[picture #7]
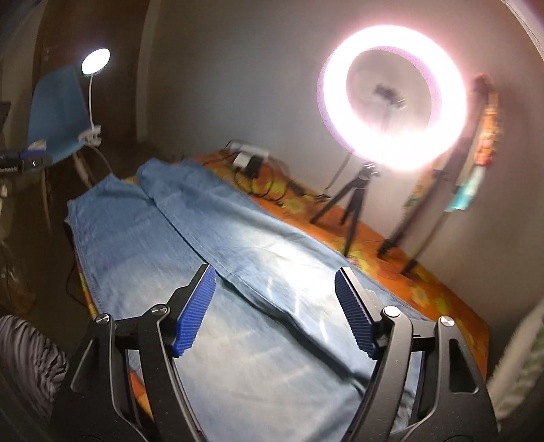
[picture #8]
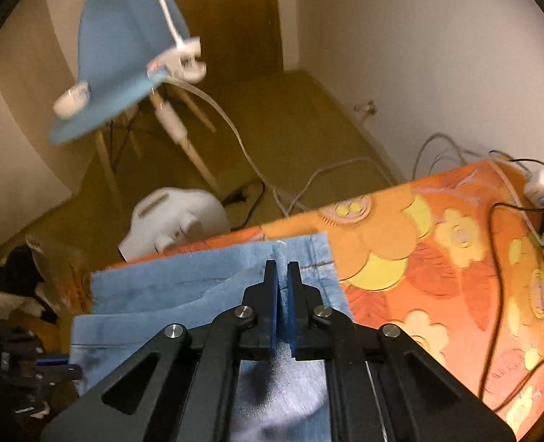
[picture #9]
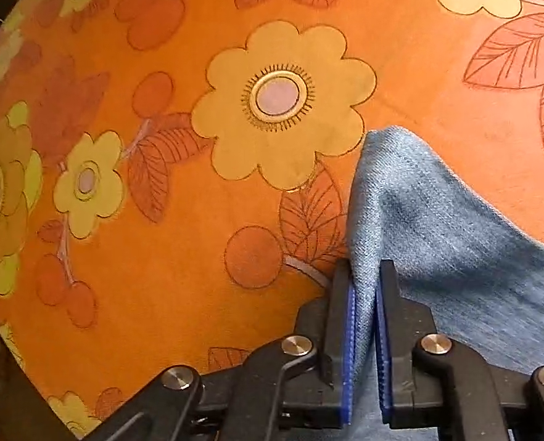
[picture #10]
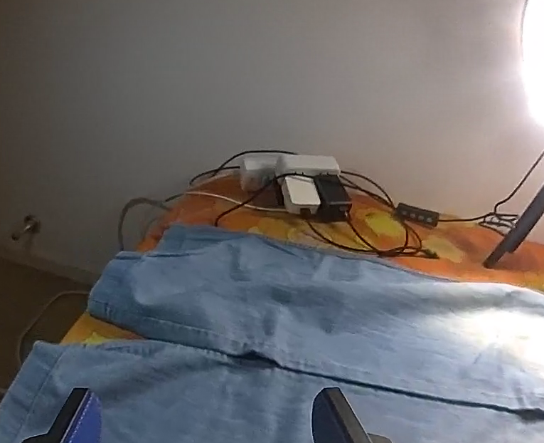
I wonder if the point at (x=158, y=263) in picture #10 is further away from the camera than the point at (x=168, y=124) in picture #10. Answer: No
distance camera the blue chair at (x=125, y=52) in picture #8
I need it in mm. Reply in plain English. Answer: Looks like 419 millimetres.
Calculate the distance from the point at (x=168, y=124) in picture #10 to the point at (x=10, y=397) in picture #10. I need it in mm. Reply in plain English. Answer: Roughly 552 millimetres in a straight line.
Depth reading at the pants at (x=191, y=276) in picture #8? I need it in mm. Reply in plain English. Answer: Maybe 166 millimetres.
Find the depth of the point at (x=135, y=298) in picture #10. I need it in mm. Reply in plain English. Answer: Roughly 412 millimetres.
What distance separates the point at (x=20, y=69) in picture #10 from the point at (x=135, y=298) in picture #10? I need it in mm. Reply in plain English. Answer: Around 639 millimetres, point to point.
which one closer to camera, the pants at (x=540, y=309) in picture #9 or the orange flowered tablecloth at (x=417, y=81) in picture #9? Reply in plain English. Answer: The nearer one is the pants.
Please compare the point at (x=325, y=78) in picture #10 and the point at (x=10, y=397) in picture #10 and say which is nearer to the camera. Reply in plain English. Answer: The point at (x=10, y=397) in picture #10 is nearer the lens.
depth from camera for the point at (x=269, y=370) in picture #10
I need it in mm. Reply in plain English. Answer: Estimated at 380 millimetres.
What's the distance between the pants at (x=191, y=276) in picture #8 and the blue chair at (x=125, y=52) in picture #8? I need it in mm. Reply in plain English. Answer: It comes to 717 millimetres.
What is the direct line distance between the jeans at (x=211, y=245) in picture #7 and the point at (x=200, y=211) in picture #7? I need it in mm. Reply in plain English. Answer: 102 millimetres
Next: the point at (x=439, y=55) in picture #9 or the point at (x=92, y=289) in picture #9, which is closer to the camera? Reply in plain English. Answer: The point at (x=439, y=55) in picture #9, it seems.
